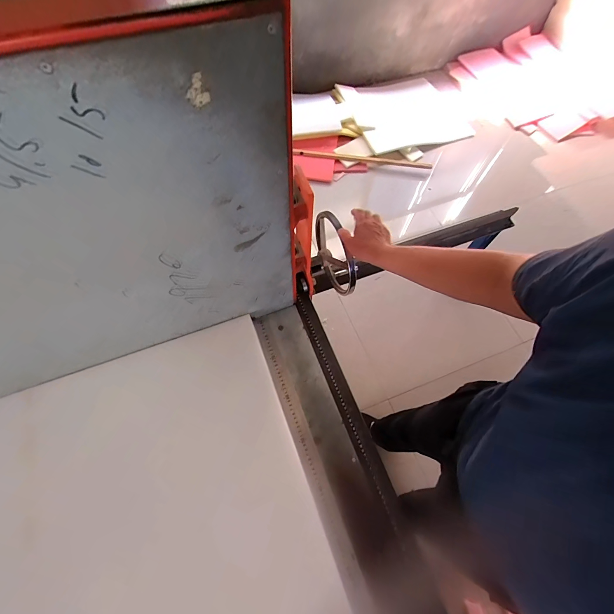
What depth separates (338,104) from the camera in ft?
6.944

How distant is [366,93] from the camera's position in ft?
7.388

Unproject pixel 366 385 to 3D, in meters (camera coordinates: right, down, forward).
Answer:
(0.301, 0.394, 1.488)

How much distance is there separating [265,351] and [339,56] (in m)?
2.382

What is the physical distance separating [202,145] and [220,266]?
0.733 ft

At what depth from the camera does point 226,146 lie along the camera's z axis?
32.1 cm

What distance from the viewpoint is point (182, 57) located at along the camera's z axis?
23.8 centimetres

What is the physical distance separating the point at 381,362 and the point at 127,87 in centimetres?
144.3

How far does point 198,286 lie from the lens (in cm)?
53.4

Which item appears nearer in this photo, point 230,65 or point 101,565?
point 230,65

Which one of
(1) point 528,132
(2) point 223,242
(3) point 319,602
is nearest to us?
(2) point 223,242

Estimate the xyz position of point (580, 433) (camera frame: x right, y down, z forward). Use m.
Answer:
(0.201, 0.093, 0.217)

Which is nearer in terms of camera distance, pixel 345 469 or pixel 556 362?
pixel 556 362

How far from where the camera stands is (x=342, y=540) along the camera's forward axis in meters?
0.590

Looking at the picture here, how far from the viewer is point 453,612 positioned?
108.1 centimetres

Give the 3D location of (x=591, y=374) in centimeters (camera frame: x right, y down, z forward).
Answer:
(20.4, 4.8, 21.2)

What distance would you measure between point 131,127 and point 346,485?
686mm

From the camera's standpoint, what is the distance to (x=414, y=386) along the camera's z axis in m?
1.441

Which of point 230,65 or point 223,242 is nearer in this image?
point 230,65

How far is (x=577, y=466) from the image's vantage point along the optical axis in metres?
0.218

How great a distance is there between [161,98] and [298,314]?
1.851 ft

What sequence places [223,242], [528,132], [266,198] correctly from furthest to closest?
[528,132] > [223,242] > [266,198]

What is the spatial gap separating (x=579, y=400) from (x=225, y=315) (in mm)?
620
